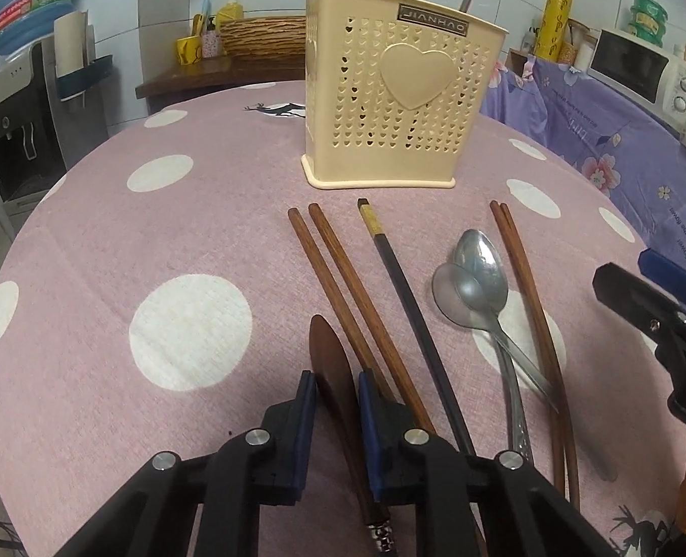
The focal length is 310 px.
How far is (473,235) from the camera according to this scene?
0.177 m

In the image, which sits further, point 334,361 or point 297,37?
point 297,37

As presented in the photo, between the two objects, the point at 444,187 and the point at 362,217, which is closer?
the point at 362,217

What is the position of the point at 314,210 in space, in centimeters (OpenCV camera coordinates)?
(-1.9, -4.6, 20.6)

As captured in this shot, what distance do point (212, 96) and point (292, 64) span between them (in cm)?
33.7

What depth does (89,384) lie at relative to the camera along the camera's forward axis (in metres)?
0.109

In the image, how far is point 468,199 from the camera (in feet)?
0.828

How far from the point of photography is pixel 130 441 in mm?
97

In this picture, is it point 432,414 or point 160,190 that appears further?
point 160,190

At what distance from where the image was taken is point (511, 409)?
0.414 feet

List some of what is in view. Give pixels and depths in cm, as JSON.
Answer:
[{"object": "black chopstick", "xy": [413, 304], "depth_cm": 16.0}, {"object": "brown wooden-handled utensil", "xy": [329, 345], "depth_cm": 13.1}, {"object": "cream perforated utensil holder", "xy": [386, 113], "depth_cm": 19.8}, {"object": "pink dotted tablecloth", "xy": [184, 243], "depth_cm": 18.0}]

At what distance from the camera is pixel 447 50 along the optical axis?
161 mm

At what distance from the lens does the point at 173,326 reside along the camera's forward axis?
0.458ft

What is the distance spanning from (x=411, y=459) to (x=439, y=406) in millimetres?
64

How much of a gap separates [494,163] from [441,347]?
0.286 meters

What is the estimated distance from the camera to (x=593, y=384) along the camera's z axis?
0.451 ft

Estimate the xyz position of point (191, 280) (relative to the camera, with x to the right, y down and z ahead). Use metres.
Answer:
(-0.086, 0.000, 0.161)

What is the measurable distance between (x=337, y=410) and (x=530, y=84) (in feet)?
4.020
